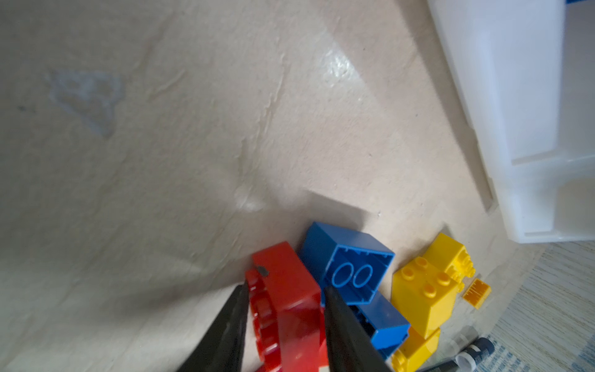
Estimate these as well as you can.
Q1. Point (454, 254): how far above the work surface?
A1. 0.7 inches

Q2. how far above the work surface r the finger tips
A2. 0.7 inches

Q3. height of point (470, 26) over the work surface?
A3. 1.3 inches

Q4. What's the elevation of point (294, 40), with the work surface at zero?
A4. 0.0 inches

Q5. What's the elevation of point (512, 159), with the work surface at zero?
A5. 1.4 inches

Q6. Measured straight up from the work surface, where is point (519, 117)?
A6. 1.5 inches

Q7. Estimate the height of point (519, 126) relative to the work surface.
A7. 1.5 inches

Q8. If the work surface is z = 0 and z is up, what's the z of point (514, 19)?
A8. 1.6 inches

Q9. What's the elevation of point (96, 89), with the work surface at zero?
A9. 0.0 inches

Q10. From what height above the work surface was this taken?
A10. 3.2 inches

